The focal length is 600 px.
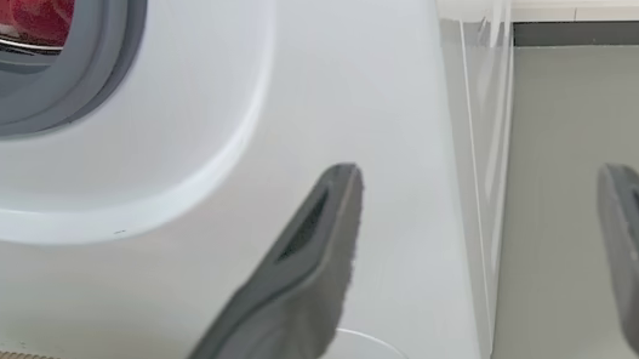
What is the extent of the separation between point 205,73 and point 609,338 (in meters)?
0.445

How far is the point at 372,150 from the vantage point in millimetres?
321

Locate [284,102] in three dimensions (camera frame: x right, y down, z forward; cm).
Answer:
(-1.7, -3.9, 31.3)

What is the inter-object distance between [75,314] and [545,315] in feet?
1.391

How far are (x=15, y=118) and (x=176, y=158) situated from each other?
0.333 feet

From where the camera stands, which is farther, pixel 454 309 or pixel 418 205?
pixel 454 309

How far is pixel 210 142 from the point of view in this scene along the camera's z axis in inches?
14.80

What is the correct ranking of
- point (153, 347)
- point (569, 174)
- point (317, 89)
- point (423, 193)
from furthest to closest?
1. point (569, 174)
2. point (153, 347)
3. point (423, 193)
4. point (317, 89)

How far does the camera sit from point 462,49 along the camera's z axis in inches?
12.51

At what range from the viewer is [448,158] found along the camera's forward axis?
12.26 inches

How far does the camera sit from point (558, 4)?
33.08 inches

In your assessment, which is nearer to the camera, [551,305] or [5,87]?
[5,87]

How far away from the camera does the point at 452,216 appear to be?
13.53 inches

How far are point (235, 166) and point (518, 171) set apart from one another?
46.8 centimetres

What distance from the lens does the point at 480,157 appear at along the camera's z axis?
419 millimetres

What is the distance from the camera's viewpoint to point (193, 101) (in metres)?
0.362

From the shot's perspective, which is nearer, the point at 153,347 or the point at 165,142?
the point at 165,142

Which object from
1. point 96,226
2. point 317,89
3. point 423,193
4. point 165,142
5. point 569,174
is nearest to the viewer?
point 317,89

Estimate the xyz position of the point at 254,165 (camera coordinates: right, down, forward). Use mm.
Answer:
(-35, -9, 355)

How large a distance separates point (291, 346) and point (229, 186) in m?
0.295

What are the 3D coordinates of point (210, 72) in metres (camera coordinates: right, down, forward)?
(-0.057, -0.059, 0.341)

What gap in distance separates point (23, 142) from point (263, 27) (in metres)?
0.222

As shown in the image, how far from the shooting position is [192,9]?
315 millimetres
